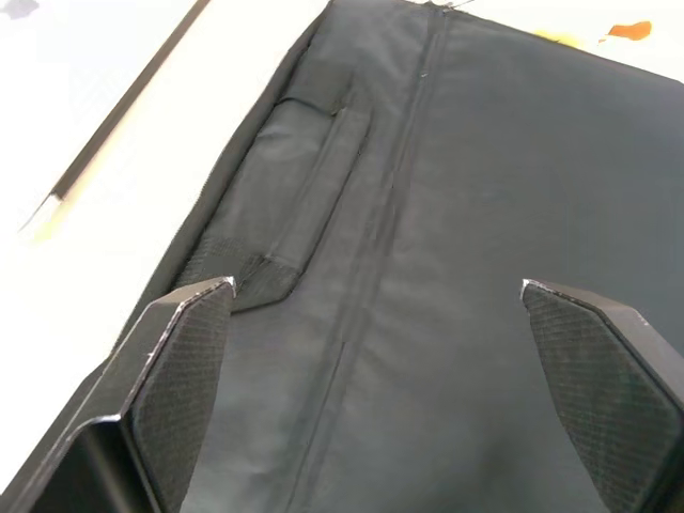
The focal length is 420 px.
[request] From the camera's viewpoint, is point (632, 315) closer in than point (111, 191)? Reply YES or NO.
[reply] YES
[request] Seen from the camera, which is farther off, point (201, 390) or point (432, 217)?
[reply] Point (432, 217)
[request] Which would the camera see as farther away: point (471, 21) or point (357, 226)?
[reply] Point (471, 21)
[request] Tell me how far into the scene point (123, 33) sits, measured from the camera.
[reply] 11.6 inches
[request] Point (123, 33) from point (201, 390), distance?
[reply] 12.2 inches
